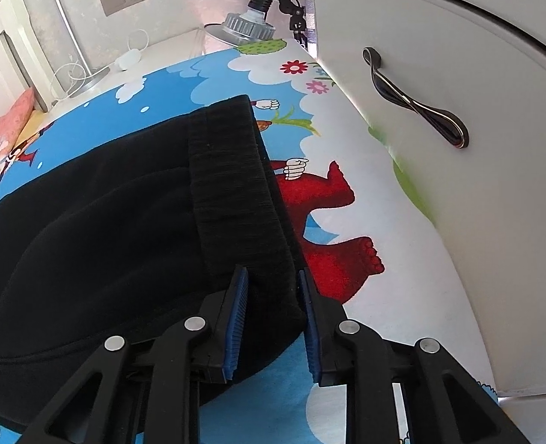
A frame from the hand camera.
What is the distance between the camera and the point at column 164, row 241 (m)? Roughly 0.138m.
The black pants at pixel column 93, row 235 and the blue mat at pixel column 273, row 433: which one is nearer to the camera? The blue mat is nearer the lens.
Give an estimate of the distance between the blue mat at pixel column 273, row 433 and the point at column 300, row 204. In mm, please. Straight line: 144mm.
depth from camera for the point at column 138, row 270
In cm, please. It's about 13.0cm away.
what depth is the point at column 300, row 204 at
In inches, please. 7.0in.
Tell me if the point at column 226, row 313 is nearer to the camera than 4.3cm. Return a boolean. False
